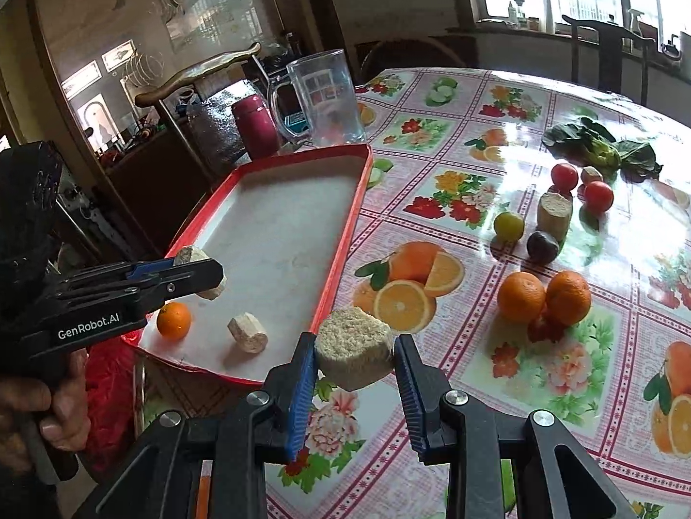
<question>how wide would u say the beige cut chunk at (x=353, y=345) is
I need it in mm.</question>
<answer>It measures about 29 mm.</answer>
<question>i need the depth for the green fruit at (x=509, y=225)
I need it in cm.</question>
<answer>Roughly 21.9 cm.</answer>
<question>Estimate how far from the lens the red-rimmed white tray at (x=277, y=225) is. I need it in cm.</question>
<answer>The camera is 32.1 cm from the red-rimmed white tray at (x=277, y=225).</answer>
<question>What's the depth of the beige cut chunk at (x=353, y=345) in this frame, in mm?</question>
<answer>The camera is 107 mm from the beige cut chunk at (x=353, y=345).</answer>
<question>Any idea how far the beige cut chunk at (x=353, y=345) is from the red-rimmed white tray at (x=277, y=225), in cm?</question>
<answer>Roughly 24.1 cm in a straight line.</answer>
